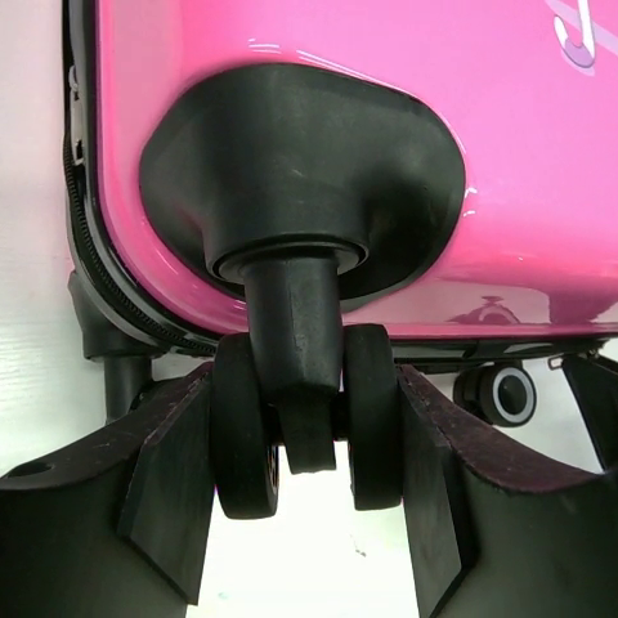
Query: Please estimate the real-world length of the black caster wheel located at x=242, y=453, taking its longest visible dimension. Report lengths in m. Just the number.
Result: 0.046
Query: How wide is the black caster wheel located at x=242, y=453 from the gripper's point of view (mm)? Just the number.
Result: 13
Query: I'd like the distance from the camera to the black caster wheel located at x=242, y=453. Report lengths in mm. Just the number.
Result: 124
